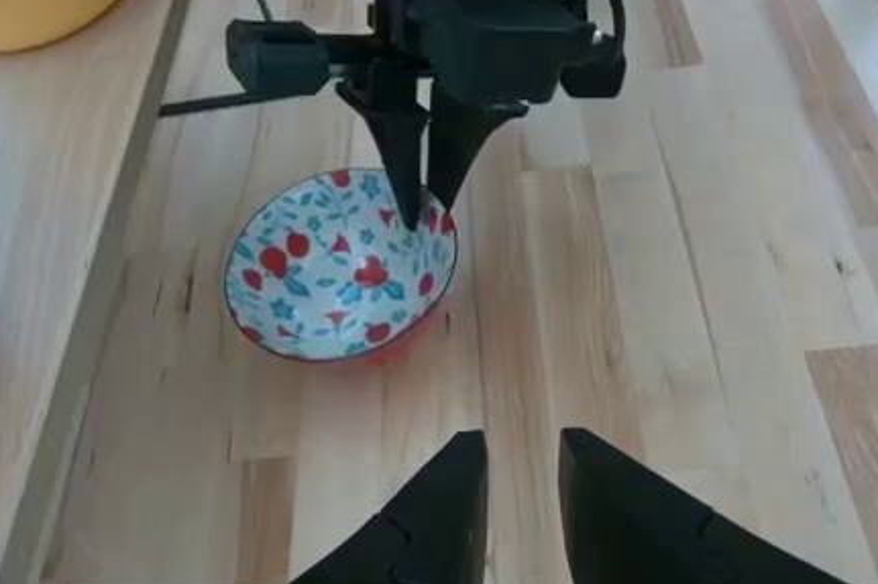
End effector frame, image vertical: up or down toward the yellow bowl @ (x=3, y=13)?
Answer: up
What is the fingertip distance to the floral mini bowl @ (x=337, y=279)? A rough figure will do.
Answer: 292 millimetres
Please say if the yellow bowl @ (x=3, y=13) is on the left or right of the tool.
Answer: left
Quick one: depth of the yellow bowl @ (x=3, y=13)? A rough figure will do.
Answer: 282 millimetres
